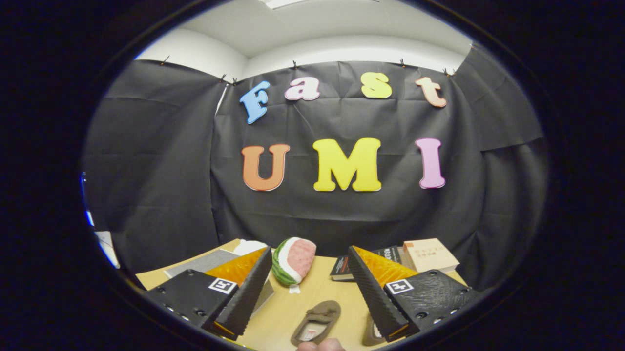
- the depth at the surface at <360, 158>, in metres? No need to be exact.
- Roughly 0.78 metres.
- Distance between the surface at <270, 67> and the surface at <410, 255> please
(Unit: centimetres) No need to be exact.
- I'd say 178 centimetres.
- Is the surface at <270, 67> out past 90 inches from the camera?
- no
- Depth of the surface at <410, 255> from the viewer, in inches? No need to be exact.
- 16 inches from the camera.
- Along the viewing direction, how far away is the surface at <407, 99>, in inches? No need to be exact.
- The surface at <407, 99> sits about 28 inches away.
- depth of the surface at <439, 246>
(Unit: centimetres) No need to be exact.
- It's roughly 39 centimetres from the lens.
